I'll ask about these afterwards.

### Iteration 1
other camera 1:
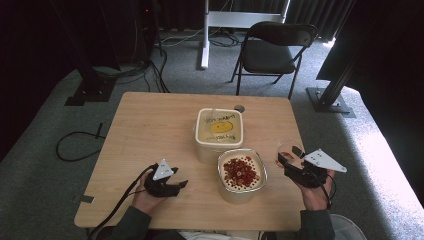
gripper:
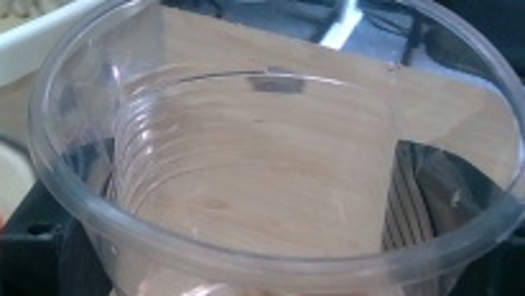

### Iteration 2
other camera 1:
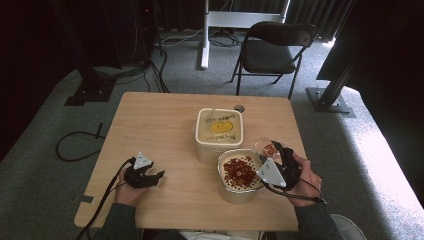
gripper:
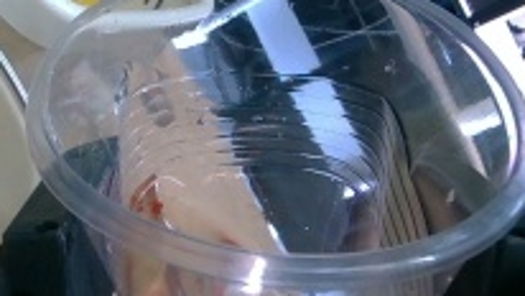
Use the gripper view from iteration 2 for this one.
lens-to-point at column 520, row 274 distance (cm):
8
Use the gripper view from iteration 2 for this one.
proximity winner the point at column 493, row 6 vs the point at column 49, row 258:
point at column 49, row 258
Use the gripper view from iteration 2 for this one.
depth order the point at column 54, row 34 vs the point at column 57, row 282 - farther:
point at column 54, row 34
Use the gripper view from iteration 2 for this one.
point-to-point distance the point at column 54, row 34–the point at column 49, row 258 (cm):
12
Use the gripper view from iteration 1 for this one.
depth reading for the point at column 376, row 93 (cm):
13
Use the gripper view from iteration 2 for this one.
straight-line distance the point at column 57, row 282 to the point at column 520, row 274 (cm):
6
